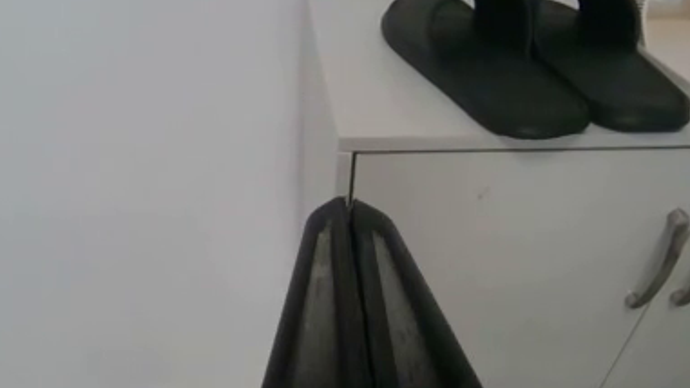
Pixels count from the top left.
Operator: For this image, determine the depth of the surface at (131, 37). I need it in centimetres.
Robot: About 54.2 centimetres.
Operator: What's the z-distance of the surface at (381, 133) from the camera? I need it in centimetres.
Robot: Somewhere near 32.6 centimetres.
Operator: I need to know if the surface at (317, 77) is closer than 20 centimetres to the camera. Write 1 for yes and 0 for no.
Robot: 0
